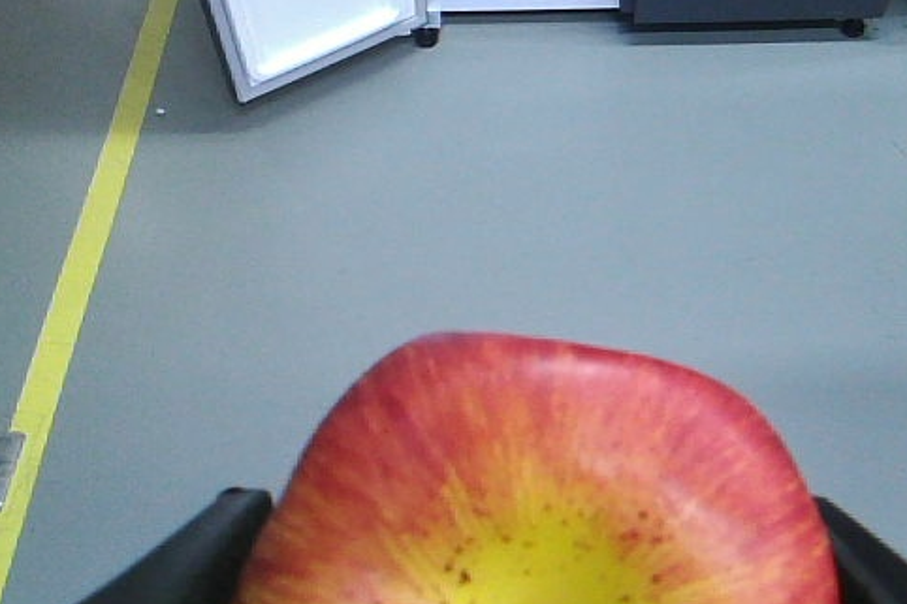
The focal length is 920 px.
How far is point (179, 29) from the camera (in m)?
1.801
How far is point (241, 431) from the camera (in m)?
1.277
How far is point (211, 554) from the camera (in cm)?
10.3
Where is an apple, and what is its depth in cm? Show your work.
Location: (539, 582)
Opposite edges: (243, 571), (834, 571)
Apparent size = 834 - 243 = 591 px
Real size ~ 6.8 cm
Distance = focal length * real size / apparent size = 920 * 6.8 / 591 = 10.6 cm
